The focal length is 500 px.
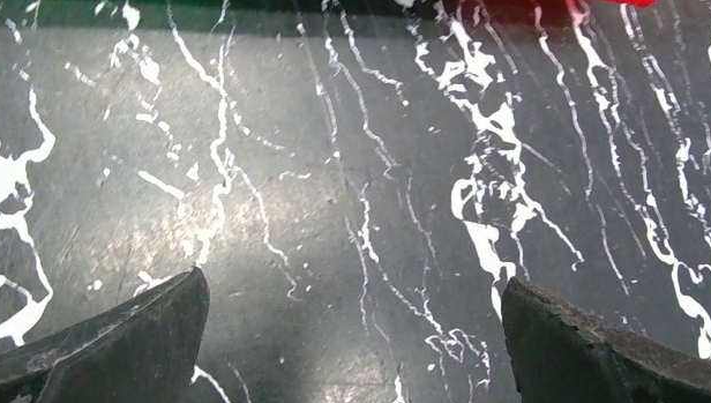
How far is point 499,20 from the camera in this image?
0.28 metres

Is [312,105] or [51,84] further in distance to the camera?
[312,105]

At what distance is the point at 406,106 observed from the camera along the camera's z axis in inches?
9.52

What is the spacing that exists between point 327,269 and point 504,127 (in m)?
0.13

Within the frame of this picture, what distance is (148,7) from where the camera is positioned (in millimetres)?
196

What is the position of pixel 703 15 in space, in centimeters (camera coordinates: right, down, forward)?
(27.4, -14.6, 39.4)

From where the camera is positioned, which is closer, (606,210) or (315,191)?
(315,191)

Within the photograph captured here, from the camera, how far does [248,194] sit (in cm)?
19.7

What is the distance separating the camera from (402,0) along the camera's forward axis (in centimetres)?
25.6

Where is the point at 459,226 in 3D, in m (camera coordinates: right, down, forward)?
(0.050, 0.012, 0.239)

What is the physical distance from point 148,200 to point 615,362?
0.511 feet

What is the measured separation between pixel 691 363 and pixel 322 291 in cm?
13.8

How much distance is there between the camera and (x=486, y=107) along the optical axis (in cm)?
26.5

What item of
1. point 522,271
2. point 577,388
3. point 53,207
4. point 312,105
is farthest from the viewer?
point 522,271

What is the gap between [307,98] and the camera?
218 mm

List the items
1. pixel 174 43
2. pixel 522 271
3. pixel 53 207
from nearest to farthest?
pixel 53 207 → pixel 174 43 → pixel 522 271

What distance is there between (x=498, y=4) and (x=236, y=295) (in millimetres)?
219

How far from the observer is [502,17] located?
28.7 centimetres

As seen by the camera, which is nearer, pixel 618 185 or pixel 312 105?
pixel 312 105

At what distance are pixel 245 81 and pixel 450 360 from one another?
0.15m

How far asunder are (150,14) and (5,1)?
47mm

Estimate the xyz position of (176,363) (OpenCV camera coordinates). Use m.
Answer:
(-0.045, 0.041, 0.123)

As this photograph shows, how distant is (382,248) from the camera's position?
0.714 ft
